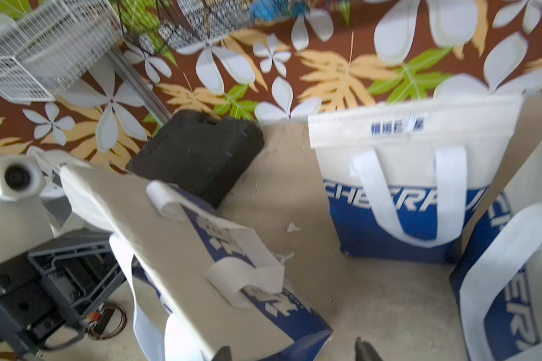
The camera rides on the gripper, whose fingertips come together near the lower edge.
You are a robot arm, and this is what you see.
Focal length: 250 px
Input: For a straight-on approach to the bag at [410, 159], what lateral and vertical repositioning does the gripper need first?
A: 0.12 meters to the right / 0.02 meters up
B: 0.12 meters to the left / 0.02 meters up
Output: A
Input: how far should the hand go to the side and up or down to be in front of the white handle strap at [450, 158]
A: 0.15 meters to the left / 0.03 meters down
B: 0.15 meters to the left / 0.03 meters up
C: 0.15 meters to the right / 0.03 meters up
D: 0.15 meters to the right / 0.03 meters down
Output: C
Input: From the fingertips, how far forward (along the gripper axis) is the bag at [410, 159]?
A: 0.13 meters
B: 0.31 meters
C: 0.21 meters
Output: C
Input: 0.08 meters forward along the gripper axis — would that still leave it short of the white handle strap at [450, 158]?
A: No
B: Yes
Output: B
